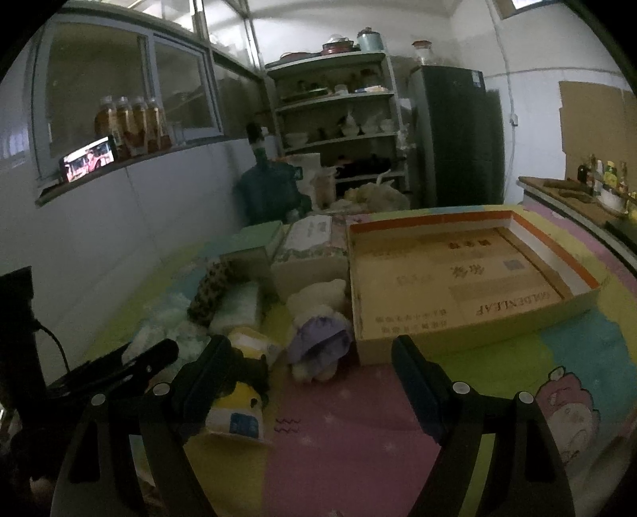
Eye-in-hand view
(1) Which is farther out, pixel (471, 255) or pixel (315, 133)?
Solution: pixel (315, 133)
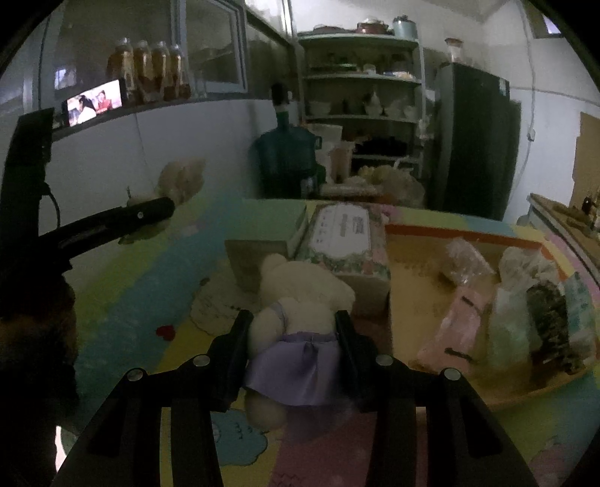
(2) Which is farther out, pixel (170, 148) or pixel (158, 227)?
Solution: pixel (170, 148)
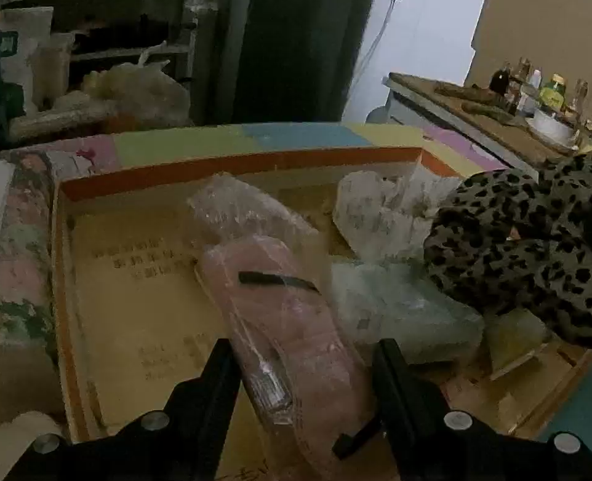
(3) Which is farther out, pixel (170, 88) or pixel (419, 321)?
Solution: pixel (170, 88)
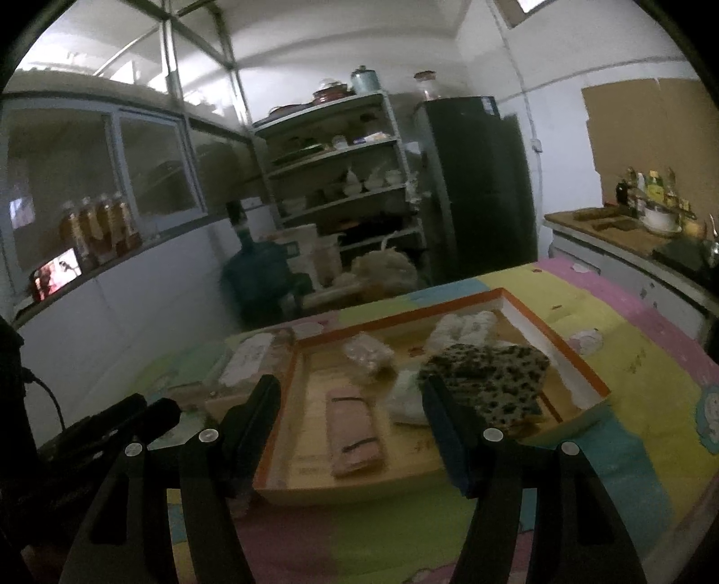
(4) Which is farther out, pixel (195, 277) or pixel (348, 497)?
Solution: pixel (195, 277)
